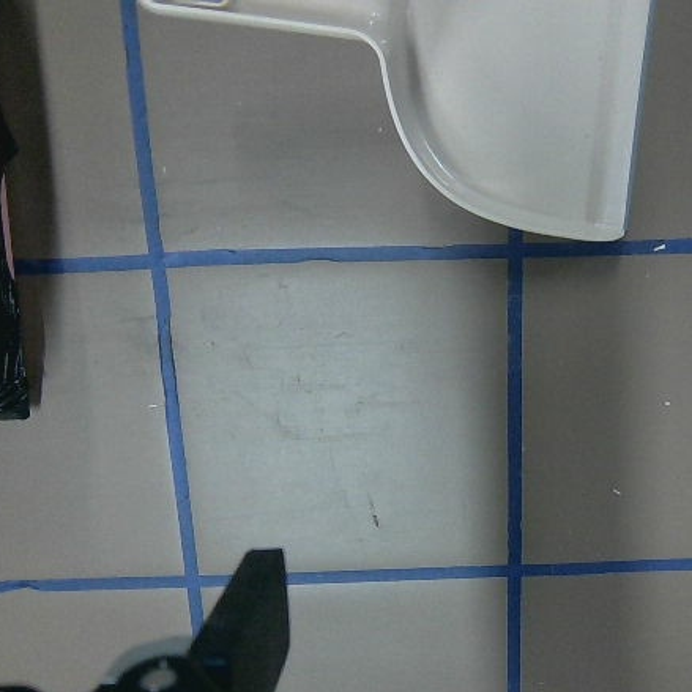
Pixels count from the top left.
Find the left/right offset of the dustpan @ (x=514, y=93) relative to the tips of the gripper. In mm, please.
18mm to the right
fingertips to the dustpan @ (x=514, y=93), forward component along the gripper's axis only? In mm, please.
347mm
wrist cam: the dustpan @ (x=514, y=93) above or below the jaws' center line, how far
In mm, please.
150mm up
